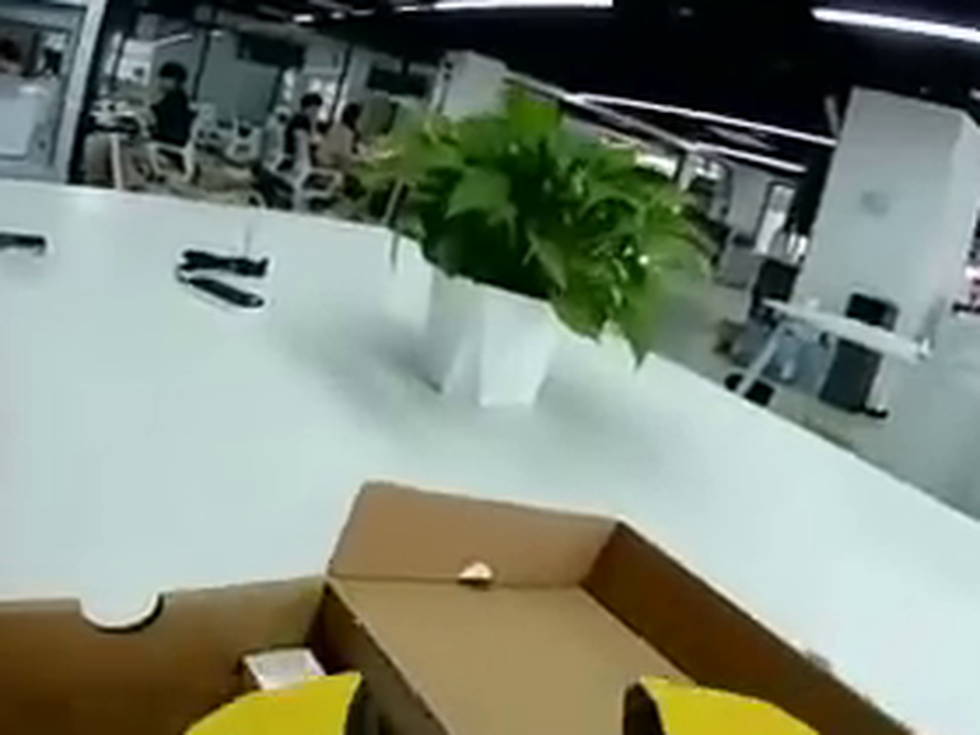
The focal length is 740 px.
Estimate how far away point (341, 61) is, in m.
5.42
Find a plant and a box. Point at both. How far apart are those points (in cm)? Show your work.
Plant: pixel (530, 208), depth ≈ 68.4 cm
Box: pixel (498, 621), depth ≈ 27.9 cm
Difference across the image ≈ 24.6 cm
Depth difference = 68.4 - 27.9 = 40.5 cm
Distance = √(difference across the image² + depth difference²) = √(24.6² + 40.5²) = 47.4 cm
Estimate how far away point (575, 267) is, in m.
0.70
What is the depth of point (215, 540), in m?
0.41
